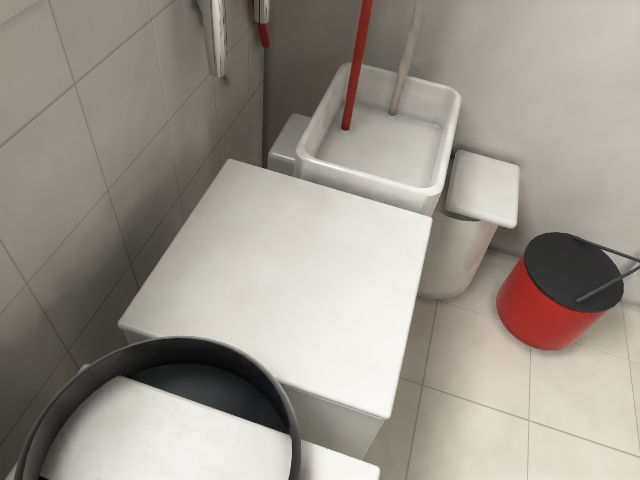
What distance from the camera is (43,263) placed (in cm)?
105.8

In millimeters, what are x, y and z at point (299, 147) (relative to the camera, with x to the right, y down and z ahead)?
(-59, -268, 1428)

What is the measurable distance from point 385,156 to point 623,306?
4.817ft

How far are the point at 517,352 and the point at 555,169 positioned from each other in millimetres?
776

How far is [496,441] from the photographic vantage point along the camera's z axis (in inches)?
72.12

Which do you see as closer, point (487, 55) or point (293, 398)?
point (293, 398)

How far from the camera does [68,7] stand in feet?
2.986

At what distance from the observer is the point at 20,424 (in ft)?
3.774

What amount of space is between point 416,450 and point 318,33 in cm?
159.5

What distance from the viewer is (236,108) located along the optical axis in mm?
1908

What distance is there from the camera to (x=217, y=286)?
114.0cm

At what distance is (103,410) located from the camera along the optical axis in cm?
91.7

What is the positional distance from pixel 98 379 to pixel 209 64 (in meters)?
0.883

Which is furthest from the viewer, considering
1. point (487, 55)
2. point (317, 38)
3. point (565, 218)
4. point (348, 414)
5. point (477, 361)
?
point (565, 218)

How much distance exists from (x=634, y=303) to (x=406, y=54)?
162.9 cm

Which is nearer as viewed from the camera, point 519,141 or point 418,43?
point 418,43

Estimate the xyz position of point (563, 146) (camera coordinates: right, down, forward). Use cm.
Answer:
(95.3, -36.6, 193.1)

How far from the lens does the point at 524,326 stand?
80.51 inches

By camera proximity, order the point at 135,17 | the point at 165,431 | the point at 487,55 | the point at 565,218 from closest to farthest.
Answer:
the point at 165,431, the point at 135,17, the point at 487,55, the point at 565,218

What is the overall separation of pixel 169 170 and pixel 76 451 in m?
0.868

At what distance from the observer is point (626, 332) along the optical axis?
2.210 metres

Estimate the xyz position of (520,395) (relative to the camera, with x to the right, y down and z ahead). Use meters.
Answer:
(0.796, 0.617, 1.960)

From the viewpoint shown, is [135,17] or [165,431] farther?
[135,17]
